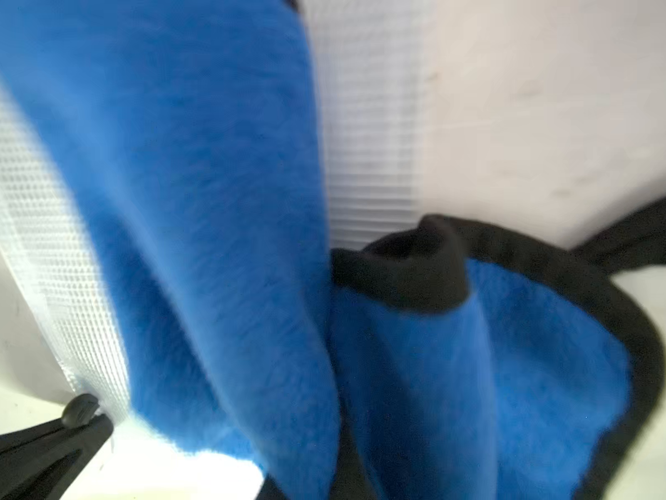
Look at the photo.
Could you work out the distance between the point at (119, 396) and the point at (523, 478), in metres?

0.193 m

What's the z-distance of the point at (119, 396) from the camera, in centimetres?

15.1 cm

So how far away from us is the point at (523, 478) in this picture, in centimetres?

10.1 cm

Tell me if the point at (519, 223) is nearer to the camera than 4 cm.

No

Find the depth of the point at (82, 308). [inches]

5.0 in

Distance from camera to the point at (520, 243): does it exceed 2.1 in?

Yes

